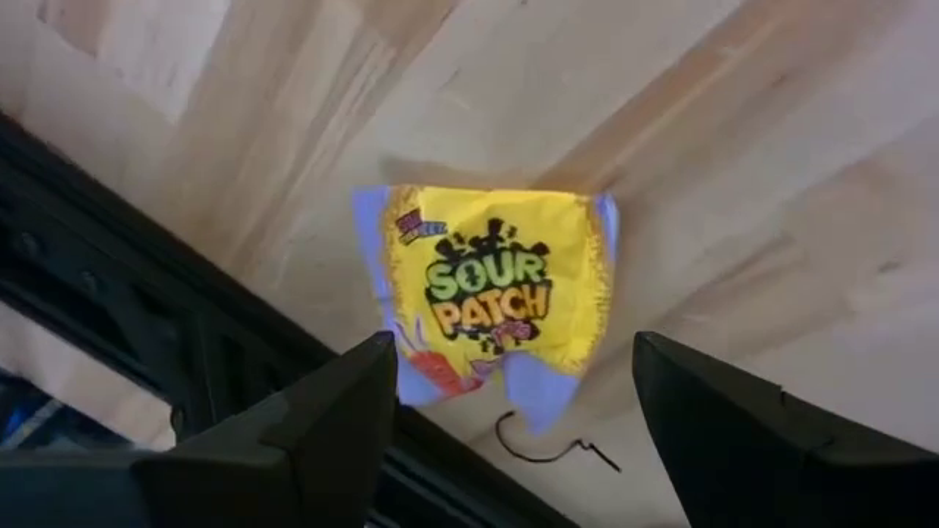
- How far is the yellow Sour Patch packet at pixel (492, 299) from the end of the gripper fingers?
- approximately 33 mm
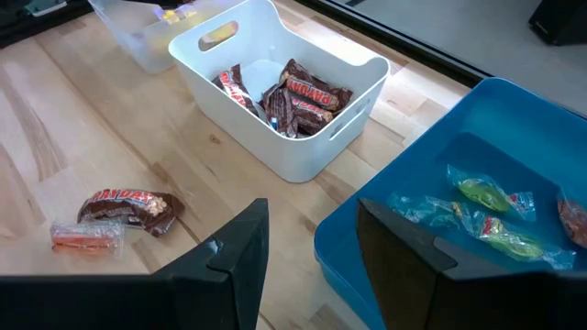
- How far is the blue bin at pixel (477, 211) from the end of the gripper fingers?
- approximately 231 mm
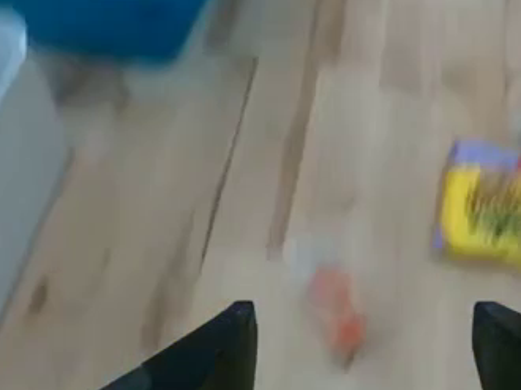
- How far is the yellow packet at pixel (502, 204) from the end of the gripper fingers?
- approximately 220 mm
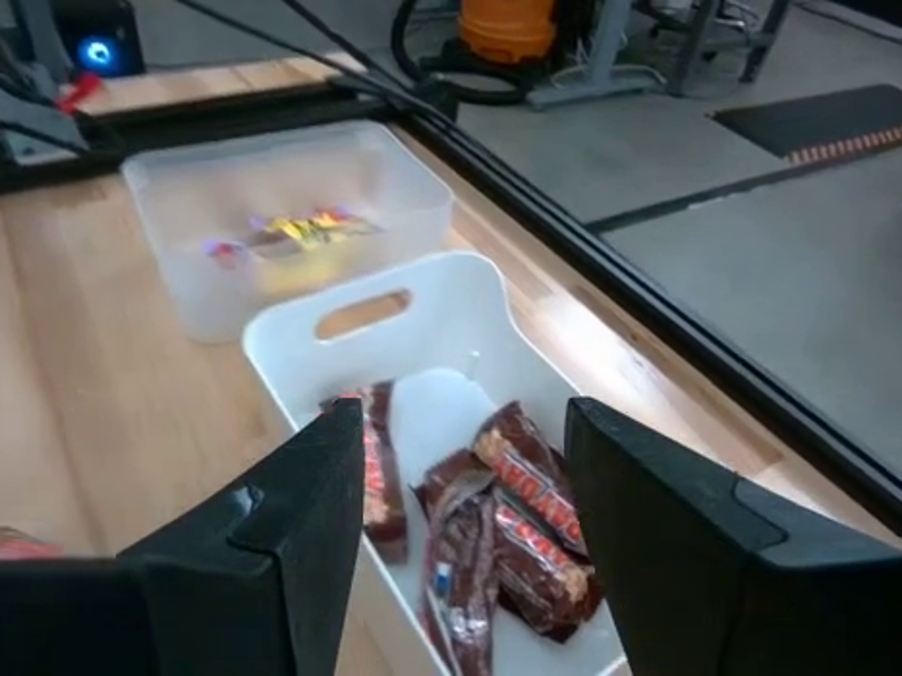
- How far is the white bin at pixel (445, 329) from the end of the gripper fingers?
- approximately 249 mm
